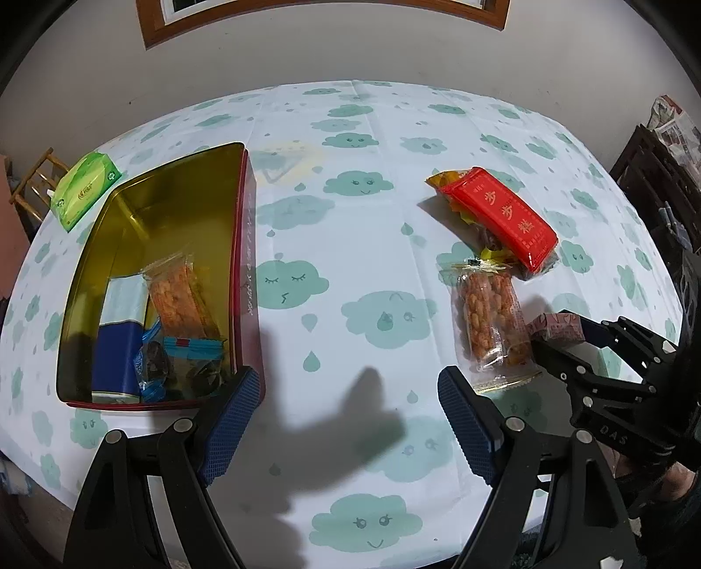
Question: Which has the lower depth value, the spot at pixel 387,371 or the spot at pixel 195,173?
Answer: spot at pixel 387,371

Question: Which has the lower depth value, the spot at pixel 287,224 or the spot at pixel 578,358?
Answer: spot at pixel 578,358

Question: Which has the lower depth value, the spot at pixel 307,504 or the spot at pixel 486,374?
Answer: spot at pixel 307,504

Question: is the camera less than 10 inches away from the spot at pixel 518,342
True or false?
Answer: true

